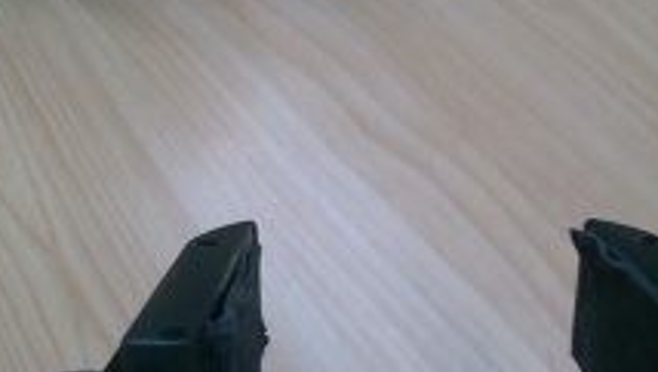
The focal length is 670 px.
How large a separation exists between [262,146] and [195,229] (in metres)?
0.040

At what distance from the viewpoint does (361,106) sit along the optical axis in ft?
0.805

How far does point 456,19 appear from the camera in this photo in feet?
0.940

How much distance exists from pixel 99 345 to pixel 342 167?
0.095 meters

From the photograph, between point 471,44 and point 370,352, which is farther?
point 471,44

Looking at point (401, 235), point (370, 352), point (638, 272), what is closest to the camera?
point (638, 272)

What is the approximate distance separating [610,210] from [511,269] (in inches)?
2.01

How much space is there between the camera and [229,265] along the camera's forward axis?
8.7 centimetres

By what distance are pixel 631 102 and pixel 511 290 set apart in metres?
0.116

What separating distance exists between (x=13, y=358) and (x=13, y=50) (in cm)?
11.2

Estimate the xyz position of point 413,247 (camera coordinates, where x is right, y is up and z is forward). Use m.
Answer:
(0.027, -0.020, 0.211)

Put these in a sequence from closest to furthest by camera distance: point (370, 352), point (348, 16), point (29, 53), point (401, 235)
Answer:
point (370, 352)
point (401, 235)
point (29, 53)
point (348, 16)

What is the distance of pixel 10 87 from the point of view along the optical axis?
0.731ft

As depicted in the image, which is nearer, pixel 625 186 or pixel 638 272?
pixel 638 272

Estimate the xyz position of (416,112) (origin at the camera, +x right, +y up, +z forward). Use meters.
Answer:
(0.033, 0.027, 0.248)

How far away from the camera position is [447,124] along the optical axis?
0.247 meters

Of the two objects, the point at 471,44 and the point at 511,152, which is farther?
the point at 471,44

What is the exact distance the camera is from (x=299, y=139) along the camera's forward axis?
23.0 centimetres

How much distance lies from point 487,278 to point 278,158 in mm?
78

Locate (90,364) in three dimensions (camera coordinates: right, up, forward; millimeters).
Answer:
(-61, -46, 172)

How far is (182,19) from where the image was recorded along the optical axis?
25.7cm

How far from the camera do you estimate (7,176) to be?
202 millimetres

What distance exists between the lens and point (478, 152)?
24.1 centimetres
